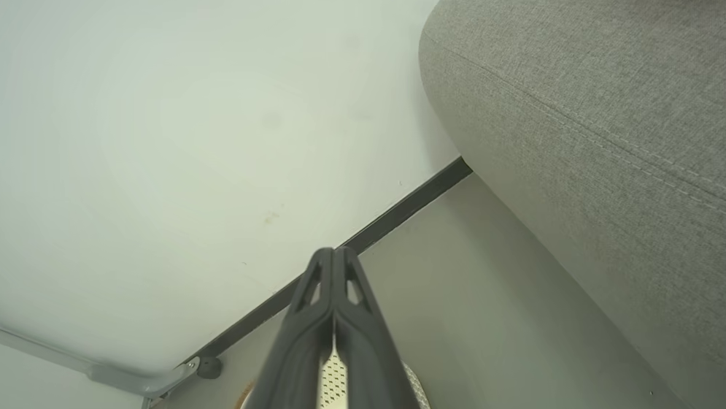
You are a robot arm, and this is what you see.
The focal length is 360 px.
Q: distance between the point at [627, 344] and the point at [457, 78], in cm? Answer: 36.2
Report the depth value at the point at [131, 312]. In cm, please. Answer: 77.9
Roughly how far is the point at [233, 403] from the point at [131, 312] in the actual scene, in cm? Answer: 31.7
